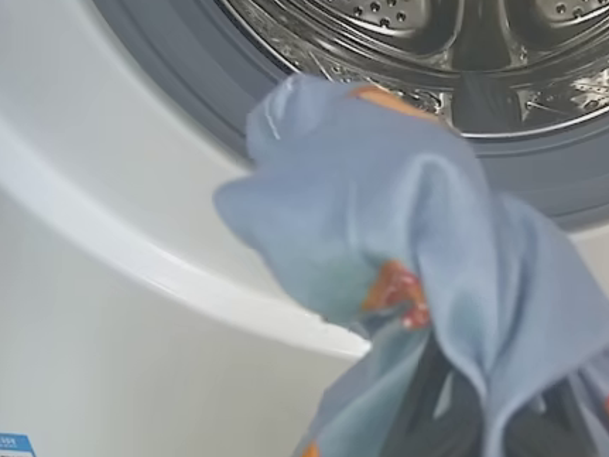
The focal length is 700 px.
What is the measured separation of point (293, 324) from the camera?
373 millimetres

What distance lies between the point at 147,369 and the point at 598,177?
250 mm

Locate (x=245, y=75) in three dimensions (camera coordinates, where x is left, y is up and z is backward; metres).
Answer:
(0.024, 0.064, -0.310)

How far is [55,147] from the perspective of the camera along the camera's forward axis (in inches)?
12.98

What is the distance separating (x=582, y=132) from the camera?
32.5cm

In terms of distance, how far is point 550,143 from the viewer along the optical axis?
331mm

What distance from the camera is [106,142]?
1.071ft

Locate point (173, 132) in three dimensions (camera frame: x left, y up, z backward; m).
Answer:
(0.053, 0.041, -0.321)

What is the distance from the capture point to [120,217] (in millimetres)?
350

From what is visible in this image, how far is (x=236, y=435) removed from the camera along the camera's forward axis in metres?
0.429

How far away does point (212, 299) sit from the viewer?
367mm

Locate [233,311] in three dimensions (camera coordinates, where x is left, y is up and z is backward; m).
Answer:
(0.032, -0.041, -0.369)

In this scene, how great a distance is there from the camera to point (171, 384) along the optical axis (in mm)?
404
